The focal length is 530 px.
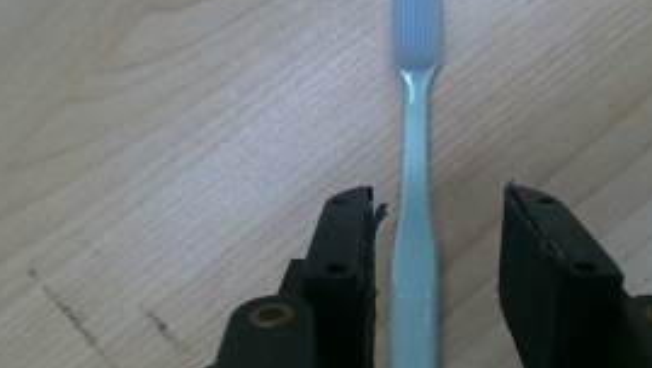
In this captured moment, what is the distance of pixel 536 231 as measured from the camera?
83mm

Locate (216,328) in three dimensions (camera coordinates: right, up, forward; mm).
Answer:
(-32, -42, 158)

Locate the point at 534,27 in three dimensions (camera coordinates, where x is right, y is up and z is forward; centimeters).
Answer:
(5.3, 4.0, 12.9)

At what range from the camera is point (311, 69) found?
14.2 cm

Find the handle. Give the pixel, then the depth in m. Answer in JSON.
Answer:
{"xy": [413, 311], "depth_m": 0.140}

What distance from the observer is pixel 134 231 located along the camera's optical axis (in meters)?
0.159

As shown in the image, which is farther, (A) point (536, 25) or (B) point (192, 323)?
(B) point (192, 323)

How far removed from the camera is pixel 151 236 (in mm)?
158

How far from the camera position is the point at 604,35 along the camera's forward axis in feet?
0.413

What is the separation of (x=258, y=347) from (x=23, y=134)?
12.7 cm

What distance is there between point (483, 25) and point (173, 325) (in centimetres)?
12.2

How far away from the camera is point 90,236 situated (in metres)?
0.162

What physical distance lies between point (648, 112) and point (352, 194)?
8.2 cm

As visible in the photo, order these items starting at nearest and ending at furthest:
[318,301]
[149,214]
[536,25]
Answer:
1. [318,301]
2. [536,25]
3. [149,214]

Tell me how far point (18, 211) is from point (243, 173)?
7.0 cm

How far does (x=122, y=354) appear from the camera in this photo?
0.542ft

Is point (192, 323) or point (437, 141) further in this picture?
point (192, 323)

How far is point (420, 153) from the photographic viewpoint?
0.136m
